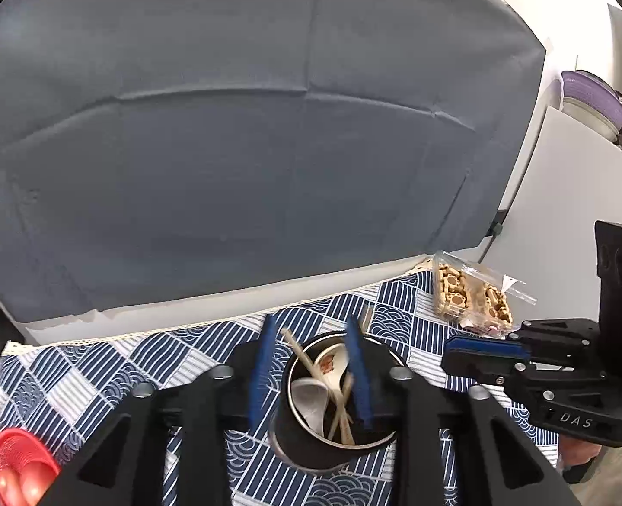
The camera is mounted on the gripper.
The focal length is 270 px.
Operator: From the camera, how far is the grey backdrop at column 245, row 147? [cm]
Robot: ~28.3 centimetres
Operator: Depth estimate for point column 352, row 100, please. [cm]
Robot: ~29.0 centimetres
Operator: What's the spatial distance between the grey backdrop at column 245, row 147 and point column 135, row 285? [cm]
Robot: ~26.2 centimetres
